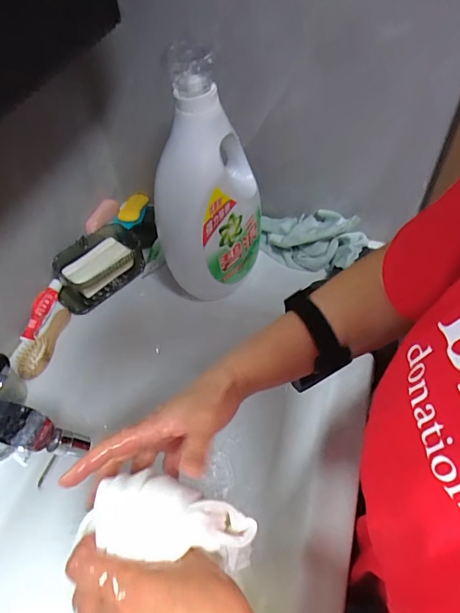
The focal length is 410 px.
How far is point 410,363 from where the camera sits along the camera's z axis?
0.254 metres

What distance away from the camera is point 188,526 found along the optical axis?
27.9cm

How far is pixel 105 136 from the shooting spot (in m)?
0.716

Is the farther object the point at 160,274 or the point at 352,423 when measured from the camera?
the point at 160,274

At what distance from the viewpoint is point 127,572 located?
0.810 ft

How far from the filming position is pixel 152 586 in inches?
9.48

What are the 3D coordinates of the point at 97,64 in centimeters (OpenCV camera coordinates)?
(-16.6, -30.3, 51.5)

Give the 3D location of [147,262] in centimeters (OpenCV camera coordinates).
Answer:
(-14.0, -7.5, 69.7)

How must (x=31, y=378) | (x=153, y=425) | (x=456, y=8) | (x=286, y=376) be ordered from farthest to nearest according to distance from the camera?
(x=31, y=378)
(x=456, y=8)
(x=286, y=376)
(x=153, y=425)

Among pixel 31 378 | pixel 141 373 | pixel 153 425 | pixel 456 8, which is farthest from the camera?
pixel 141 373

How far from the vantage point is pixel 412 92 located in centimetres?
54.5

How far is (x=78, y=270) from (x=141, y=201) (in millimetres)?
199

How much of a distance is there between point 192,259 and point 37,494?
0.381 m

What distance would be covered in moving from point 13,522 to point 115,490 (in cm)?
31.7

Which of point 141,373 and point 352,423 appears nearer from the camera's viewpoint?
point 352,423

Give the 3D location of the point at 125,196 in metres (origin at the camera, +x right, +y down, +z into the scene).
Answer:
(-0.227, -0.239, 0.894)

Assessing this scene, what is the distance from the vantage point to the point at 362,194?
2.117 ft

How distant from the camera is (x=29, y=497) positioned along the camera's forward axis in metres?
0.528

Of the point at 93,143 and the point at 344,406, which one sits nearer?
the point at 344,406

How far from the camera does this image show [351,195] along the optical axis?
655mm

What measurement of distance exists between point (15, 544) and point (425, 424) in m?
0.527

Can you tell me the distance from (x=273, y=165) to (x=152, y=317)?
13.12 inches

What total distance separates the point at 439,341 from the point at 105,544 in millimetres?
249
